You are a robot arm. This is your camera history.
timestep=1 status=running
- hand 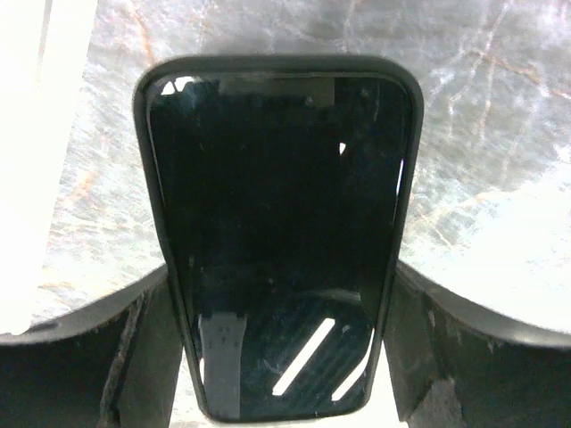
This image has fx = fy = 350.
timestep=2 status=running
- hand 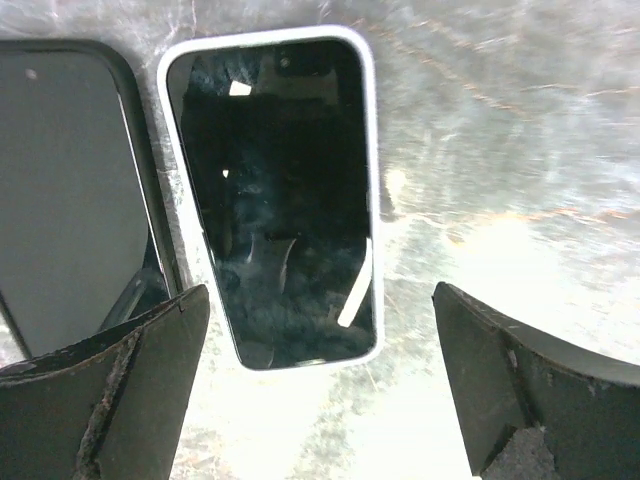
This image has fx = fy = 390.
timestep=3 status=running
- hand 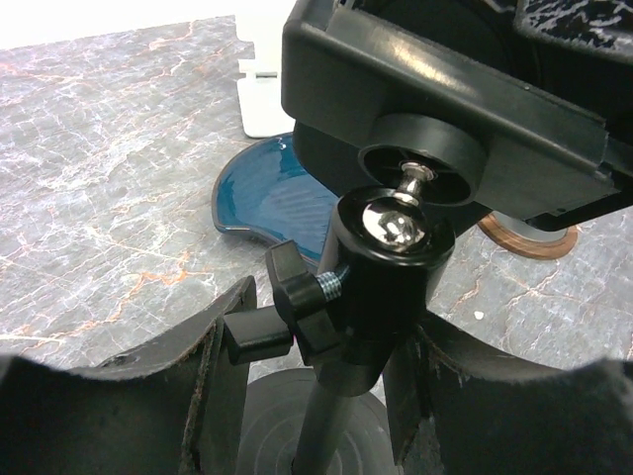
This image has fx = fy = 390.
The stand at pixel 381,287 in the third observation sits 7.8 cm from the camera.
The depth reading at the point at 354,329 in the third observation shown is 8.6 cm.
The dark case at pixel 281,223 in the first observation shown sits 10.7 cm from the camera.
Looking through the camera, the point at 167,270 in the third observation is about 27.4 cm away.
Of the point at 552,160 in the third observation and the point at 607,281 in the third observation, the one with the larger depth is the point at 607,281 in the third observation.
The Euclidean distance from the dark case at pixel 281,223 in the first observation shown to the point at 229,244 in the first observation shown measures 1.8 cm.
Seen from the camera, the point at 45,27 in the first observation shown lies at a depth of 11.6 cm.
